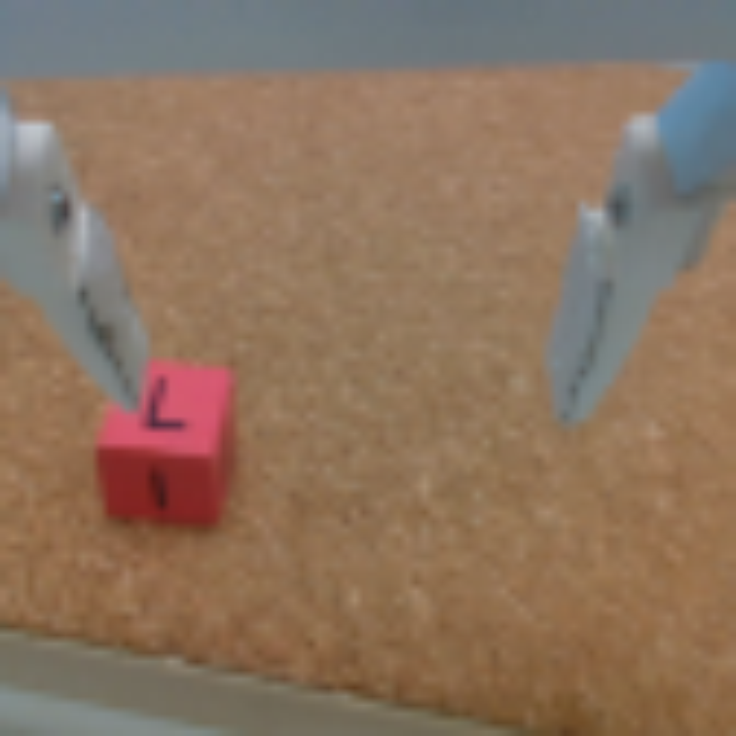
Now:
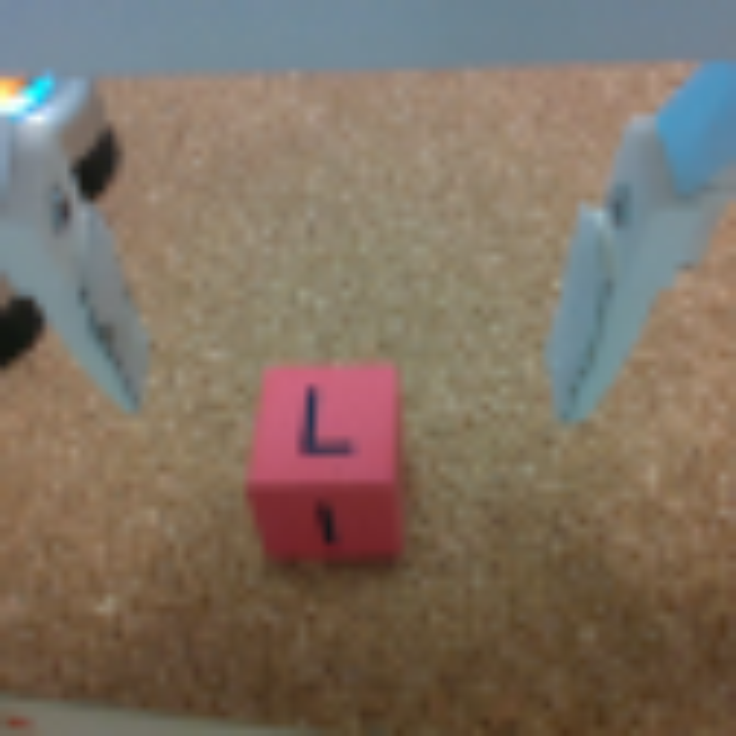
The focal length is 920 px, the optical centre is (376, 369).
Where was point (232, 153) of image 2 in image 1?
[131, 188]
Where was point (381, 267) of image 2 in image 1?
[242, 299]
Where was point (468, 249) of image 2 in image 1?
[316, 295]
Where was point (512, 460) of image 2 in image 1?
[321, 462]
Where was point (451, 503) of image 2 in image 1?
[264, 490]
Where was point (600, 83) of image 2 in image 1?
[447, 179]
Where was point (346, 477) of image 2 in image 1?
[178, 450]
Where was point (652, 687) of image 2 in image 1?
[394, 638]
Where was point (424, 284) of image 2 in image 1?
[276, 318]
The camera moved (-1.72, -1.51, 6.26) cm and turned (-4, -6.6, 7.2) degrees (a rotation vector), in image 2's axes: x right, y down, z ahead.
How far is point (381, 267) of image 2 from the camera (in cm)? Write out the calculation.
Match in image 1: (242, 299)
Lens distortion: small
Corrected for the turn = (242, 299) rotated by (4, 6.6, -7.2) degrees = (336, 246)
Parallax in x = 336 − 381 = -45 px
Pixels from centre = 336 − 376 = -40 px
Depth = (focal length × move right − pixels from centre × move ahead) / parallax = (920 × (-1.72) − (-40) × 6.26) / (-45) = (-1582.4 − (-250.4)) / (-45) = -1332 / (-45) = 29.6 cm
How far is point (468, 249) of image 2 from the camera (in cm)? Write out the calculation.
Match in image 1: (316, 295)
Lens distortion: small
Corrected for the turn = (316, 295) rotated by (4, 6.6, -7.2) degrees = (409, 232)
Parallax in x = 409 − 468 = -59 px
Pixels from centre = 409 − 376 = 33 px
Depth = (focal length × move right − pixels from centre × move ahead) / parallax = (920 × (-1.72) − 33 × 6.26) / (-59) = (-1582.4 − 206.58) / (-59) = -1788.98 / (-59) = 30.3 cm
